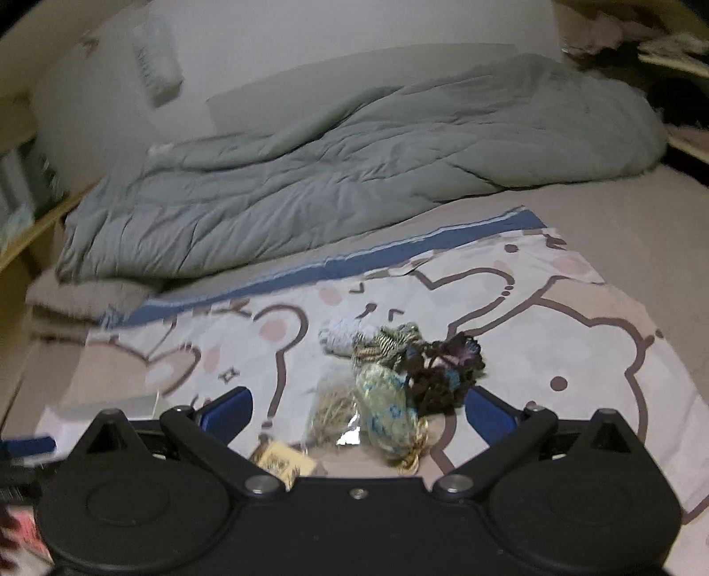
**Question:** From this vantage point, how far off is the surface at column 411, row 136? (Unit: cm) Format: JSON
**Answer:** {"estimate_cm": 69.8}

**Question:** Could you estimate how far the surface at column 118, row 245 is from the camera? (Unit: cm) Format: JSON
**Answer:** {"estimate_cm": 60.5}

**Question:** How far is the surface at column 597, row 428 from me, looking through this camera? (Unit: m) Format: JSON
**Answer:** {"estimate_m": 0.068}

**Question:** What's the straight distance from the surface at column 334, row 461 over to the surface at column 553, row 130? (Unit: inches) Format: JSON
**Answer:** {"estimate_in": 35.3}

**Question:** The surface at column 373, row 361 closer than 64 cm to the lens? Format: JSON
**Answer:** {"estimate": true}

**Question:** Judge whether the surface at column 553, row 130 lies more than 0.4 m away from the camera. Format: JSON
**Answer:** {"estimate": true}

